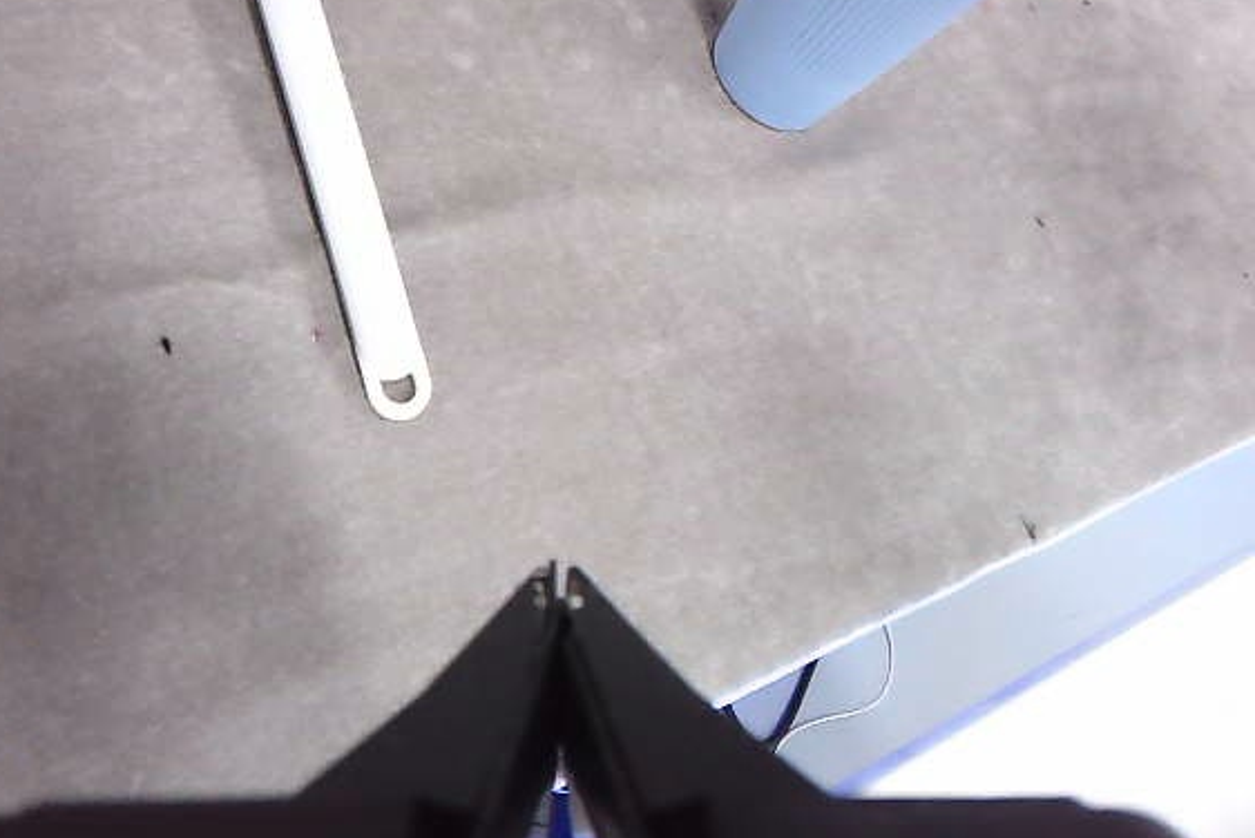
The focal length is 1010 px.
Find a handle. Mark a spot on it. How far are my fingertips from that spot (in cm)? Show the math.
Where the fingertips would meet: pixel (556, 601), depth ≈ 13.3 cm
Handle: pixel (304, 54), depth ≈ 32.2 cm
Forward = object depth - fingertip depth = 32.2 - 13.3 = 18.9 cm
Right of the fingertips ≈ -8.0 cm
Down from the fingertips ≈ -13.5 cm
Straight-line distance = sqrt(forward^2 + right^2 + down^2) = sqrt(18.9^2 + (-8.0)^2 + (-13.5)^2) = 24.6 cm
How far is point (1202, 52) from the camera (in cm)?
59.7
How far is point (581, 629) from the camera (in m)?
0.11
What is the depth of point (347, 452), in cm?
29.4
